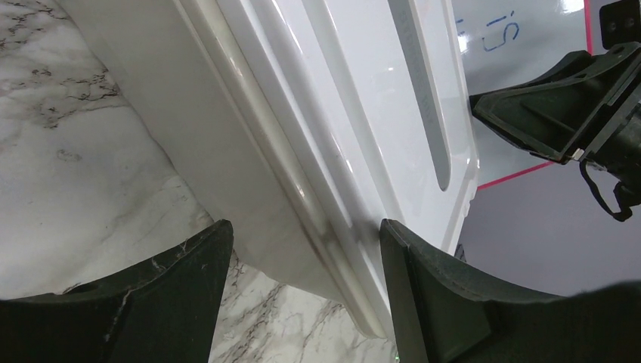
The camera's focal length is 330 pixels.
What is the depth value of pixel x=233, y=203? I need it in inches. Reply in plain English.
Around 8.0in.
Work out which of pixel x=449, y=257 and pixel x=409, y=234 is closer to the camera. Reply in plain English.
Pixel x=449, y=257 is in front.
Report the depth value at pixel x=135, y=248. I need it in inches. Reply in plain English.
Roughly 8.8in from the viewpoint.
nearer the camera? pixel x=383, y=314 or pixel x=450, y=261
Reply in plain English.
That's pixel x=450, y=261.
